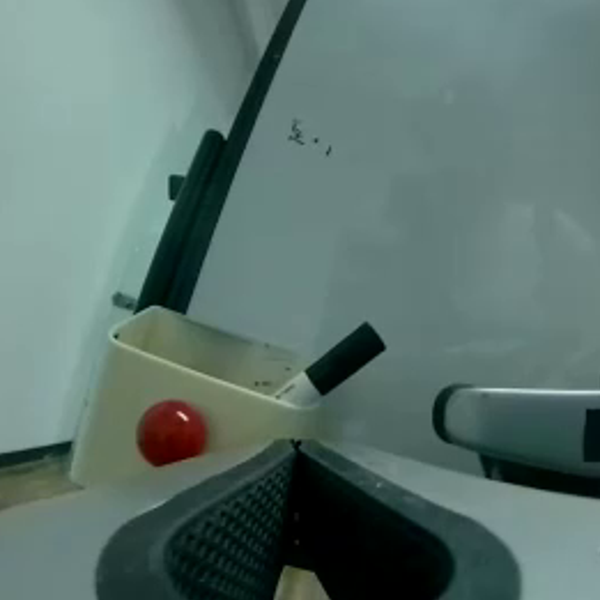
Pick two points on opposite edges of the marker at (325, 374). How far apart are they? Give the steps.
Actual size ≈ 5.4 cm
Edges: (289, 403), (376, 335)
Size in pixels = √((376 - 289)² + (403 - 335)²) = 110 px
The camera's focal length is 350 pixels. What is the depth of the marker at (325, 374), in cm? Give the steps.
Distance = focal length × actual size / size in pixels = 350 × 5.4 / 110 = 17.2 cm
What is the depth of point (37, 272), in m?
1.443
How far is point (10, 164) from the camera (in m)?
1.173
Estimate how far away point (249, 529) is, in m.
0.078
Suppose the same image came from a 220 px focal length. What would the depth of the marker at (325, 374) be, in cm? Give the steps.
Distance = focal length × actual size / size in pixels = 220 × 5.4 / 110 = 10.8 cm
